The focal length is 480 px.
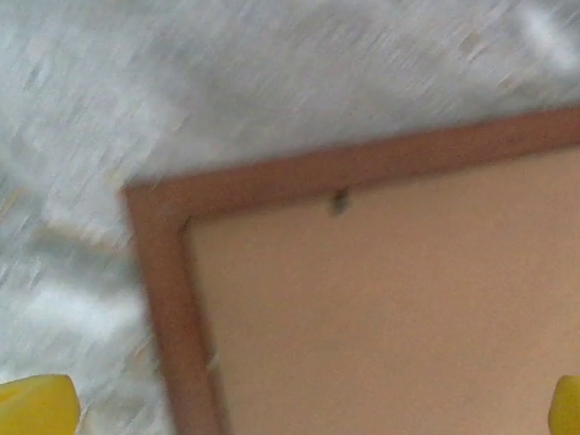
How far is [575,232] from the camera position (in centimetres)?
18.6

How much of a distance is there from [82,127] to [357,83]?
0.310ft

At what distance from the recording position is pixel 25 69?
0.15m

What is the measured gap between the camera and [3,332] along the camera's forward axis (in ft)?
0.50

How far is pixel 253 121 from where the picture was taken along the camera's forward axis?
6.53 inches

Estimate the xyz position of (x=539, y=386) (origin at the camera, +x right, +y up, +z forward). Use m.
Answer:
(0.097, -0.066, 0.182)

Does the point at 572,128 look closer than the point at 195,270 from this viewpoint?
No

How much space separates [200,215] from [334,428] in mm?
89

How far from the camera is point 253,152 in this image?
0.17 meters

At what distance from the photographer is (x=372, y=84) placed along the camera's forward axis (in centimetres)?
17.3

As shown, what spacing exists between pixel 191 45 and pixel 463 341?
144mm

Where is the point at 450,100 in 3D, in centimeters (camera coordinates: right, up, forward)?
(6.0, 4.4, 17.8)

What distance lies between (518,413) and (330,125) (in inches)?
5.20

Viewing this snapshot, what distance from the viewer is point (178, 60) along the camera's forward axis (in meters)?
0.16

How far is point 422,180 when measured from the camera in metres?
0.18

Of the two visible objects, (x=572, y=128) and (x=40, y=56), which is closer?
(x=40, y=56)

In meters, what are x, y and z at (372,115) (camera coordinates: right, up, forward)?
(0.030, 0.037, 0.173)

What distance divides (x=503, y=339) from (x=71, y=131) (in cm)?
17.1

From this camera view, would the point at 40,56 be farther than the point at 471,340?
No

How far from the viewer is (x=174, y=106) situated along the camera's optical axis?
161mm
